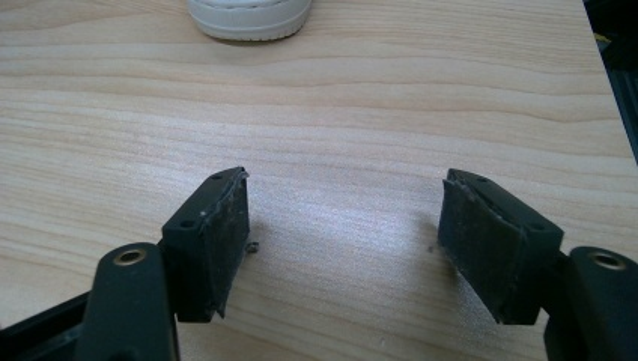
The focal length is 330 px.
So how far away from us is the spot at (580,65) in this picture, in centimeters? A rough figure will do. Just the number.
15
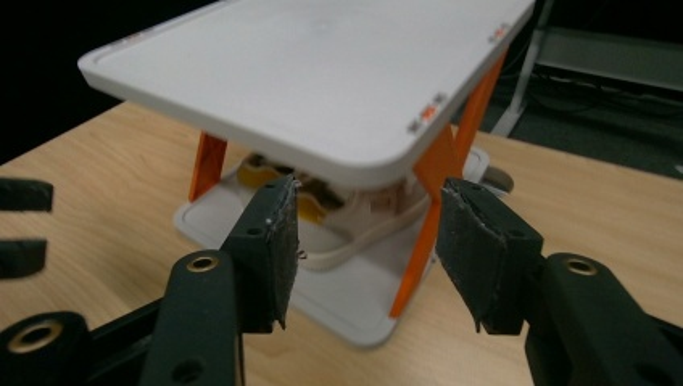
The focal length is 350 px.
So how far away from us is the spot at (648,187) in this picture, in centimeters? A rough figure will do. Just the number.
35
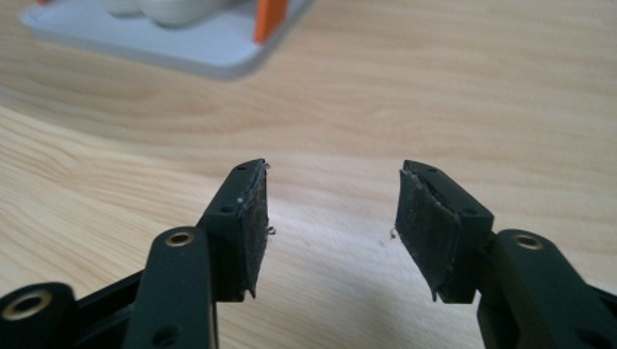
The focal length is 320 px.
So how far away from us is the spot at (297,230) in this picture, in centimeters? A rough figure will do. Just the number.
15
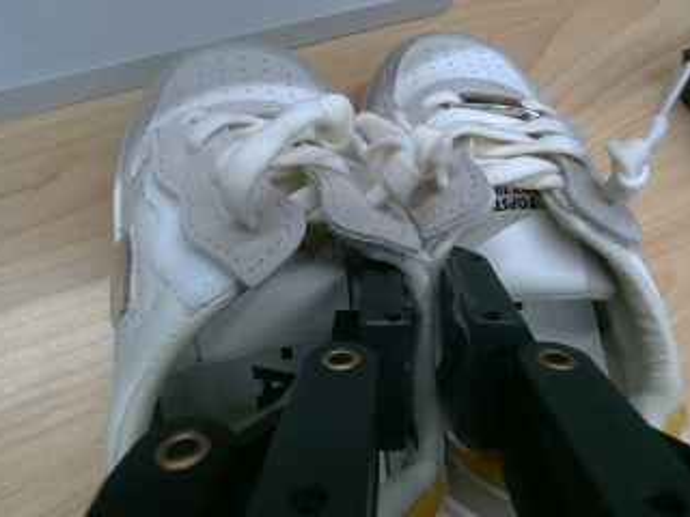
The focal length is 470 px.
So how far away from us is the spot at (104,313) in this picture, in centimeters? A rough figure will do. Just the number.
15
